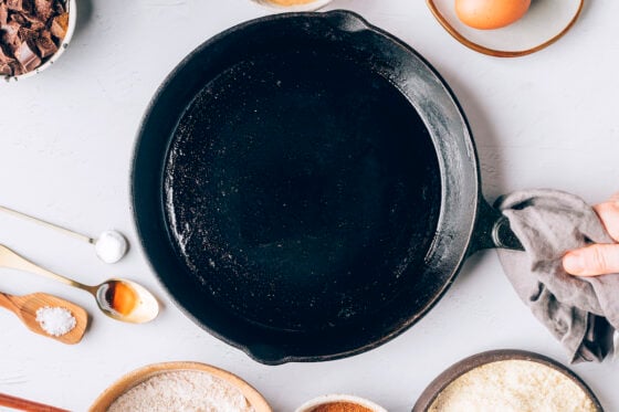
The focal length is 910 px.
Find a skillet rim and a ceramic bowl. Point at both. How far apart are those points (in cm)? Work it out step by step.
Skillet rim: at (468, 143), depth ≈ 67.2 cm
Ceramic bowl: at (494, 358), depth ≈ 69.4 cm
Offset in the image plane ≈ 16.4 cm
Depth offset = 69.4 - 67.2 = 2.2 cm
Total distance = sqrt(offset in the image plane^2 + depth offset^2) = sqrt(16.4^2 + 2.2^2) = 16.5 cm
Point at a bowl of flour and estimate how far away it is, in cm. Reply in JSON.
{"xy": [507, 386], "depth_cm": 71.2}
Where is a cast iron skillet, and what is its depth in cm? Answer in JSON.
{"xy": [307, 187], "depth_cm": 69.9}
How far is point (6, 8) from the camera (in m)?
0.670
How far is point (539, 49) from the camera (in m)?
0.686
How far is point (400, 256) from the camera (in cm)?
70.8
